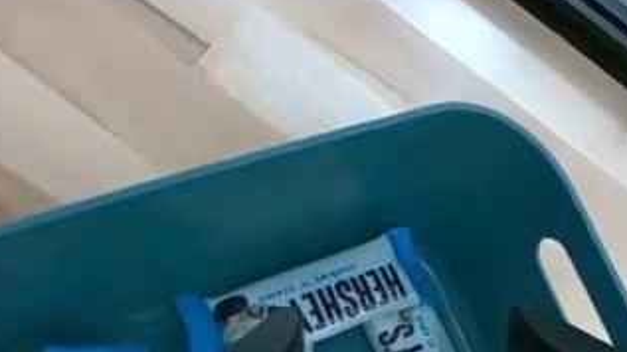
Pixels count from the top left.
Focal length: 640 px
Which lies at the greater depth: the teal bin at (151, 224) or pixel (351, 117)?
pixel (351, 117)
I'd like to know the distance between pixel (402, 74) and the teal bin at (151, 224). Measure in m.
0.157 m
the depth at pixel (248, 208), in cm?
19.2 cm
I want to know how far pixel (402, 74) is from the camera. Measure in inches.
11.6 in
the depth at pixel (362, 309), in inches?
9.1 in
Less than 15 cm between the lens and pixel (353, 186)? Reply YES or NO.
NO
